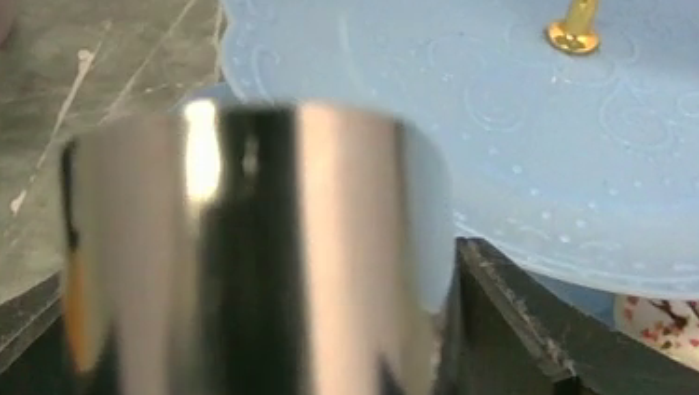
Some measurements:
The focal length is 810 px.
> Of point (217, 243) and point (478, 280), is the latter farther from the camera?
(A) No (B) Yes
(B)
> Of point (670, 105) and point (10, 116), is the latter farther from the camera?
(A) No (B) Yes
(B)
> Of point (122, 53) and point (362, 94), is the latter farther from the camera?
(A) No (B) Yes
(A)
